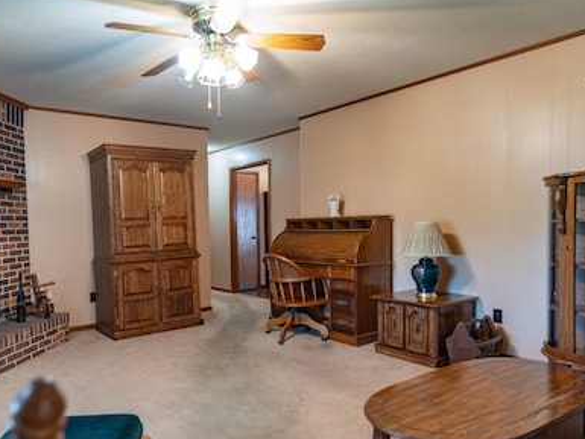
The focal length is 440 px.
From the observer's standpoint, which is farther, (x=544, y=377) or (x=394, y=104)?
(x=394, y=104)

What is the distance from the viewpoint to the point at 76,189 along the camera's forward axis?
4535mm

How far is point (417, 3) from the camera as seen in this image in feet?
9.17

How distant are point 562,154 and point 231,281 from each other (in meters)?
4.82

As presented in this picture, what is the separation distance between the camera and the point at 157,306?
4431 mm

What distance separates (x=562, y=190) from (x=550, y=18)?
111 cm

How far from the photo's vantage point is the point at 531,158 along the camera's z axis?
371 cm

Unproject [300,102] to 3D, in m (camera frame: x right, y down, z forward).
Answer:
(0.05, -1.23, 4.78)

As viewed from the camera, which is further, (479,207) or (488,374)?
(479,207)

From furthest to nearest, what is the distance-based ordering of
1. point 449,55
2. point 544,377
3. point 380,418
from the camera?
point 449,55
point 544,377
point 380,418

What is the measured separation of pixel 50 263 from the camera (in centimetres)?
431

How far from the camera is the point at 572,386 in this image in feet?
6.97

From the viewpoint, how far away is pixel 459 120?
4103 millimetres

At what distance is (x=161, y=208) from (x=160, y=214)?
68mm

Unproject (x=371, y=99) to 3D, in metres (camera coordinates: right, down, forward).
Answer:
(0.77, -1.22, 4.74)

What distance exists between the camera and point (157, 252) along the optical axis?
175 inches

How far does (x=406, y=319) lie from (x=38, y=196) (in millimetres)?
3767

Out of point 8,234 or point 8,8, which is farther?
point 8,234

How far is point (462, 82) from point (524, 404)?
2933 millimetres

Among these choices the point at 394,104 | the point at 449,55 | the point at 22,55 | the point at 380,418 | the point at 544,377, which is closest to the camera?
the point at 380,418

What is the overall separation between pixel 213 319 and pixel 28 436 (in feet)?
15.9

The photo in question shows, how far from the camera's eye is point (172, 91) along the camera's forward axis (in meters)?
4.07

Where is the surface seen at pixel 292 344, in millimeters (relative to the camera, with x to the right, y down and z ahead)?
(-20, 1180, 4123)
